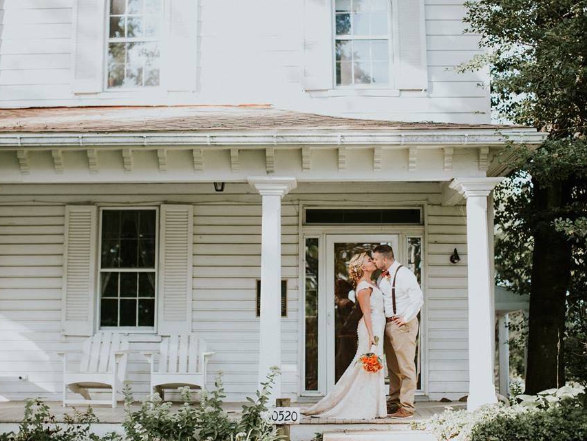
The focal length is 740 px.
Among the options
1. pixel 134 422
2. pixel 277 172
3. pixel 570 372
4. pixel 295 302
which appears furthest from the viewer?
pixel 570 372

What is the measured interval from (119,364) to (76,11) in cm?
467

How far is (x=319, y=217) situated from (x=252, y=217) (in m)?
0.88

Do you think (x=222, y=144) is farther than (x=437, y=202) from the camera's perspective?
No

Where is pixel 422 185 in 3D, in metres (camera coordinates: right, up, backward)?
(1.68, 0.46, -9.67)

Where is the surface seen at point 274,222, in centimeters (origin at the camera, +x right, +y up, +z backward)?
(-19, -3, -778)

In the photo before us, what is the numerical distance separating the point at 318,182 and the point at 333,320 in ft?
5.88

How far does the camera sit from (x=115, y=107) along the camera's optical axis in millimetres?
9643

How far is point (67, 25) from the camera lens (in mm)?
9954

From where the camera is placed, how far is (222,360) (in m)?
9.55

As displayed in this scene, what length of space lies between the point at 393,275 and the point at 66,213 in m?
4.46

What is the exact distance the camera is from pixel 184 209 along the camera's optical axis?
9738 mm

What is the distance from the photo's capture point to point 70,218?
9805 mm

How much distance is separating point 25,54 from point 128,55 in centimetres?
136

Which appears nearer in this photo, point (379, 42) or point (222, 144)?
point (222, 144)

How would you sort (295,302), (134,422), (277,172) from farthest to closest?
(295,302), (277,172), (134,422)

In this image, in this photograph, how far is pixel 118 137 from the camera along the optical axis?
7.47 m

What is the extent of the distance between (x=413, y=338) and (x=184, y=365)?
285cm

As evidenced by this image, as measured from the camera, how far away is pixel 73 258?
9757 millimetres

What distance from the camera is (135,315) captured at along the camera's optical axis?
972cm

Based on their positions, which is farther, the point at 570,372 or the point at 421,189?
the point at 570,372

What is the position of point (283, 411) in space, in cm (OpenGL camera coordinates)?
(-10, -176, -688)

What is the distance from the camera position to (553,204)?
9942mm
